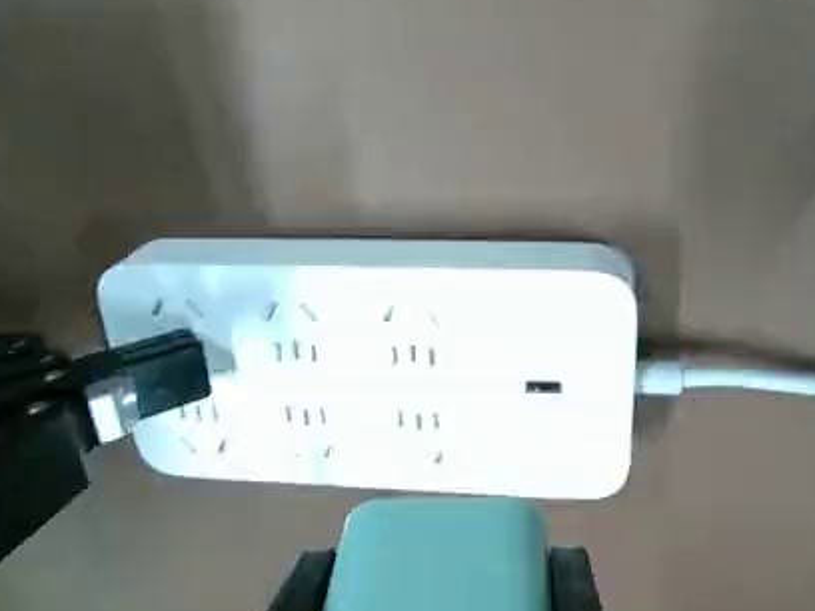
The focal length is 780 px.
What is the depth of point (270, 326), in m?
0.260
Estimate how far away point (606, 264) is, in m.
0.248
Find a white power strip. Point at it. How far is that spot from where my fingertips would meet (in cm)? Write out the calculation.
Where the fingertips would meet: at (447, 579), depth ≈ 15.6 cm
White power strip: at (378, 364), depth ≈ 26.1 cm
Forward = object depth − fingertip depth = 26.1 − 15.6 = 10.5 cm
Right of the fingertips ≈ -2.9 cm
Down from the fingertips ≈ -3.6 cm
Distance = √(forward² + right² + down²) = √(10.5² + (-2.9)² + (-3.6)²) = 11.5 cm
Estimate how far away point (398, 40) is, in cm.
24.4
